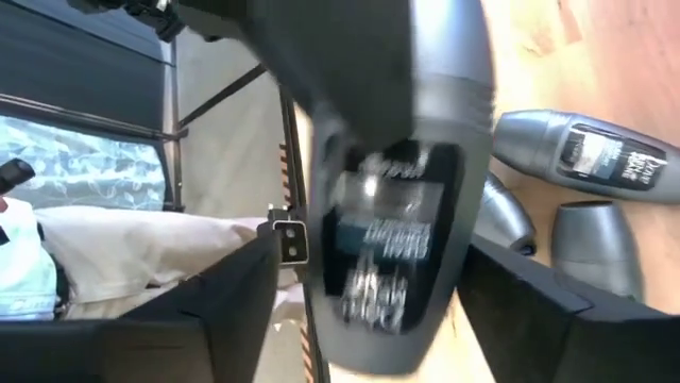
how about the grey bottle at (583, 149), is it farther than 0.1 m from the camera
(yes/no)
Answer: Yes.
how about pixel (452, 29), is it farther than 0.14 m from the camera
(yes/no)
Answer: No.
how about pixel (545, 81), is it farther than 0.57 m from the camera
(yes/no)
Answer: No.
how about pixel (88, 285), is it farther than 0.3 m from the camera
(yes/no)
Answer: Yes.
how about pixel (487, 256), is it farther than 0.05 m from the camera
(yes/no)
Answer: Yes.
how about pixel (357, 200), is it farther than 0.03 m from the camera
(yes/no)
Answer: Yes.
